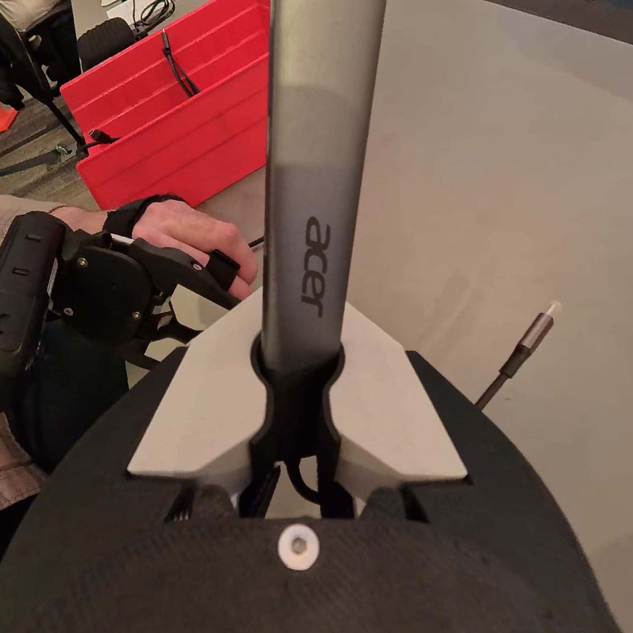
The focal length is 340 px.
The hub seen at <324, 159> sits 6.9 centimeters from the camera.
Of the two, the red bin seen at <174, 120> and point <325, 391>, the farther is the red bin seen at <174, 120>.
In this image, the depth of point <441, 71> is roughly 40.3 centimeters.
